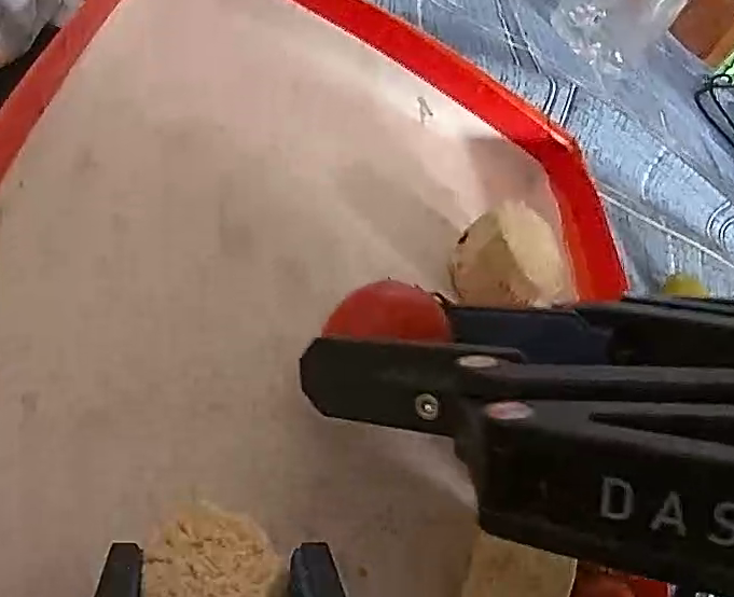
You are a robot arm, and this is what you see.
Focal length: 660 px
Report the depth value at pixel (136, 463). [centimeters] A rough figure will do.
Approximately 13 centimeters.
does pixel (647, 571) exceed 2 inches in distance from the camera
Yes.
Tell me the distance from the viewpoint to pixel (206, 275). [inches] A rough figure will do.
I'd estimate 7 inches.
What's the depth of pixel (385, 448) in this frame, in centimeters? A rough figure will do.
I'd say 17 centimeters.
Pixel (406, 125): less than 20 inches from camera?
Yes.
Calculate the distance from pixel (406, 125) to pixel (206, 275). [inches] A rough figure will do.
roughly 5 inches
